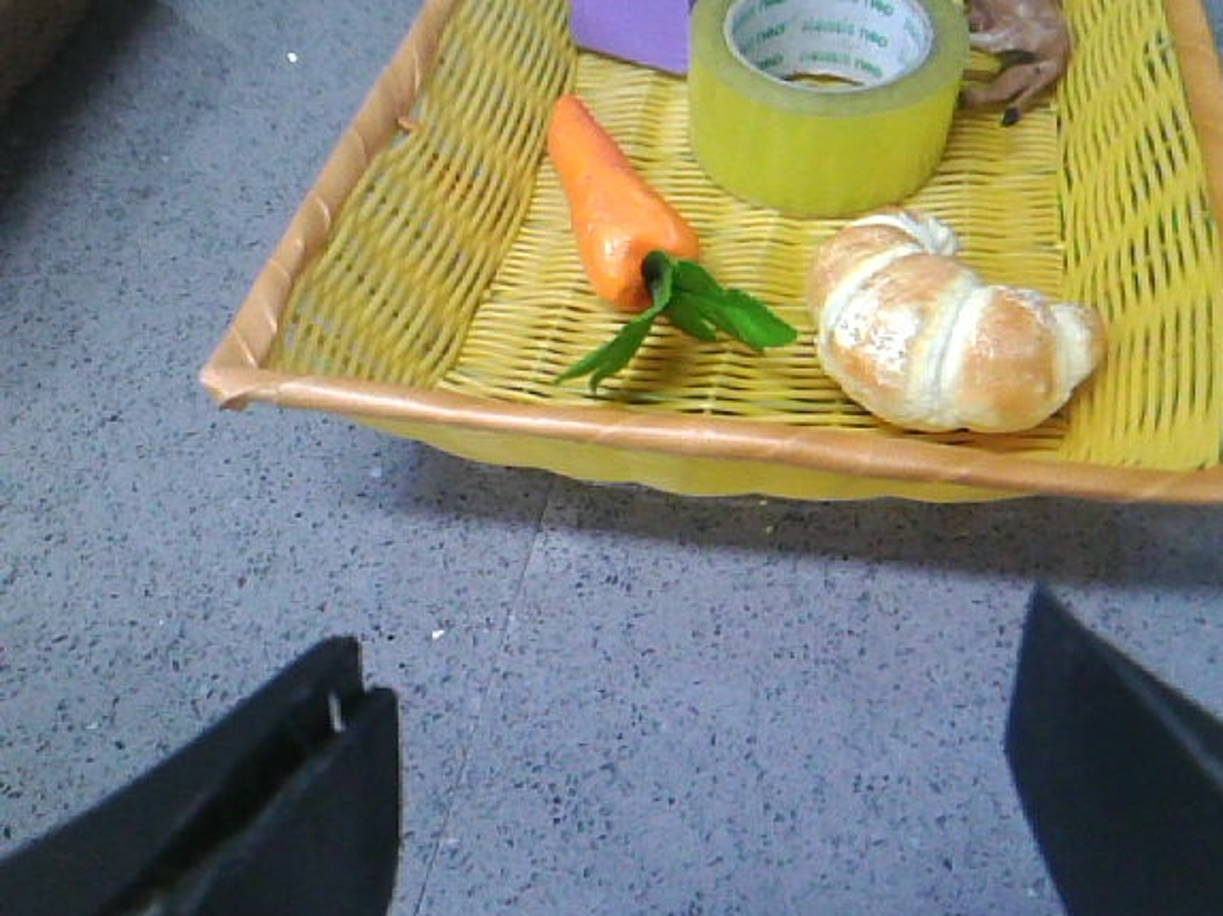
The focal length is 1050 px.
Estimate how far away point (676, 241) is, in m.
0.352
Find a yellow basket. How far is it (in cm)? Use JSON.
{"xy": [418, 305], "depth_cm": 35.9}
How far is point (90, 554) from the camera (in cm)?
35.0
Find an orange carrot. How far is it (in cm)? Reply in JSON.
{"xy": [623, 218], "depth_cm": 35.8}
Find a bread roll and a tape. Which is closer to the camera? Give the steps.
Bread roll: pixel (934, 348), depth ~ 31.0 cm
Tape: pixel (825, 58), depth ~ 46.3 cm
Depths: 31.0 < 46.3
Answer: bread roll
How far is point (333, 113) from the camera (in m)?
0.487
